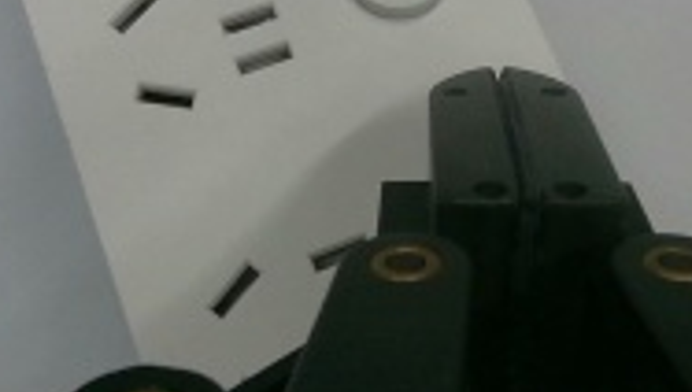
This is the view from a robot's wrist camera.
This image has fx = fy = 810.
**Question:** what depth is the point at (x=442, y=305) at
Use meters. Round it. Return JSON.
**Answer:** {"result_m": 0.07}

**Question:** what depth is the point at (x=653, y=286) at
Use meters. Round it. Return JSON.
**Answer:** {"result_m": 0.07}

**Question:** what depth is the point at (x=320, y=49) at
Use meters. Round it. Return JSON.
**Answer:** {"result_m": 0.12}

